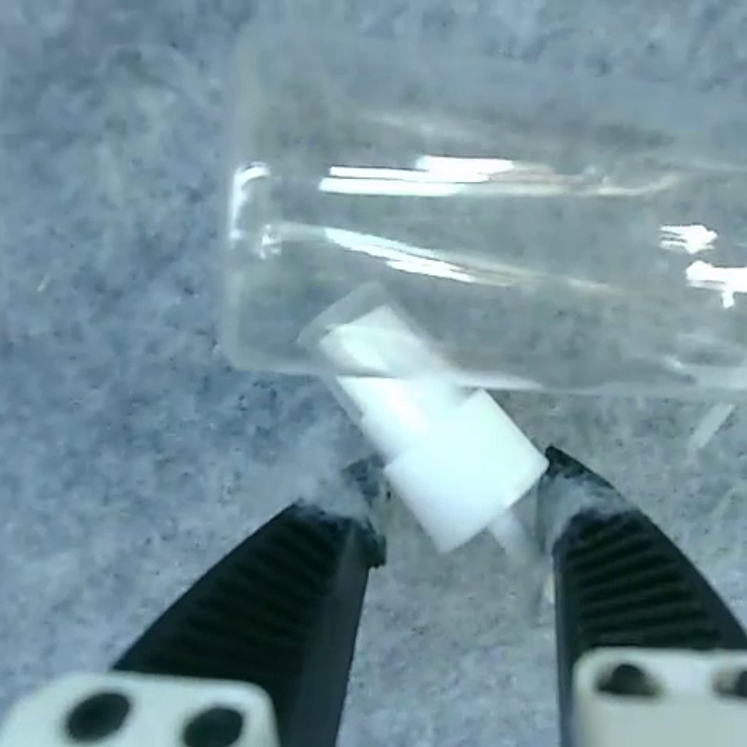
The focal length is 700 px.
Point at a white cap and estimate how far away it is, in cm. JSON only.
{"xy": [459, 459], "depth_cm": 11.6}
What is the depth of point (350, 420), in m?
0.14
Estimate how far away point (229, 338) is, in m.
0.13
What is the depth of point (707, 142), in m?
0.11
